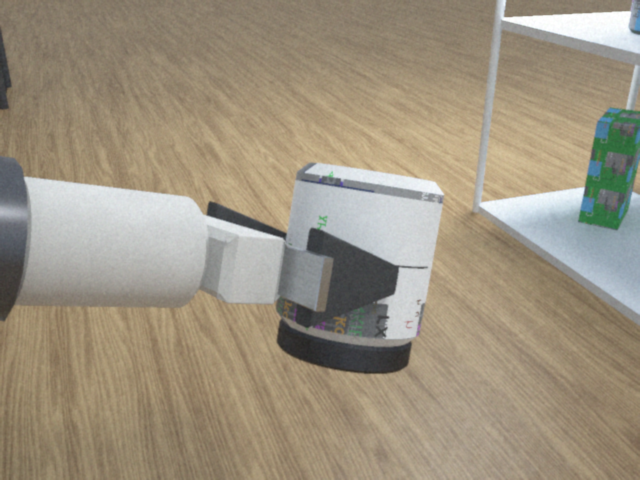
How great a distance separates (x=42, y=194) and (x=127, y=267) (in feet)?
0.140

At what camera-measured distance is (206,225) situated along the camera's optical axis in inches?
11.90

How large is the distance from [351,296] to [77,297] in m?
0.119

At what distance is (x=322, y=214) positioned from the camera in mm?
345

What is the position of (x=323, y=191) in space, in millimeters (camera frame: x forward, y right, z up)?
(345, 2, 25)

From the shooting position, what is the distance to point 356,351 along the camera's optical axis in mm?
347

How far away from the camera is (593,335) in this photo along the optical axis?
2.573 ft

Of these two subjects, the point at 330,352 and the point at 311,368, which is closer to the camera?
the point at 330,352

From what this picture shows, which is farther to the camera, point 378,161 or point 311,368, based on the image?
point 378,161

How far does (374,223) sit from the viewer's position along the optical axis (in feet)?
1.108

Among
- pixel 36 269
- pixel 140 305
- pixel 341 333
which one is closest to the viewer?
pixel 36 269

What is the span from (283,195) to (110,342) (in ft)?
1.538

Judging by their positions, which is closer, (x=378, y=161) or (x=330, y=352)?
(x=330, y=352)

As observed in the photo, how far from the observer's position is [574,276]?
2.952ft

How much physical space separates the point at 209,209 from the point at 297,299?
0.349ft

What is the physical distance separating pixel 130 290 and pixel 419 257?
5.82 inches

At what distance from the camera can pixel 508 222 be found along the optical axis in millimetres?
1033

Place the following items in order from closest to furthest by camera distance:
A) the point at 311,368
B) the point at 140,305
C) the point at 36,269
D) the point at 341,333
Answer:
the point at 36,269 → the point at 140,305 → the point at 341,333 → the point at 311,368

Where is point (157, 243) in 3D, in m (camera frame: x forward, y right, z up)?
(0.282, -0.067, -0.001)

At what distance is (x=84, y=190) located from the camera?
0.904 feet

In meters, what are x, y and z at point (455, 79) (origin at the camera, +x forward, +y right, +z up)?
(1.947, 0.387, 0.458)

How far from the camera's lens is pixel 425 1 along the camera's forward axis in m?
3.555

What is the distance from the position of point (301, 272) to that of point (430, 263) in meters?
0.097
